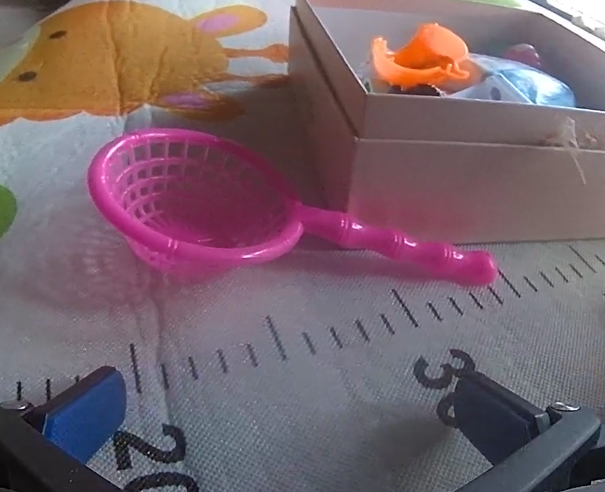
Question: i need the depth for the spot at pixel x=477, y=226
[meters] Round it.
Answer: 0.22 meters

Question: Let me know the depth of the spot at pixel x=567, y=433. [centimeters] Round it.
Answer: 8 centimeters

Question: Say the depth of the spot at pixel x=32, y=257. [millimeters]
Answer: 194 millimeters

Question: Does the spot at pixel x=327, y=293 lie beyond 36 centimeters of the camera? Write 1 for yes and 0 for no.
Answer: 0

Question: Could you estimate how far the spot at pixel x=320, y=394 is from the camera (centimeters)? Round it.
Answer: 16 centimeters

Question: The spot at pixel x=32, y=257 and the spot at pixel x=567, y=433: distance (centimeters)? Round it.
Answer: 20 centimeters

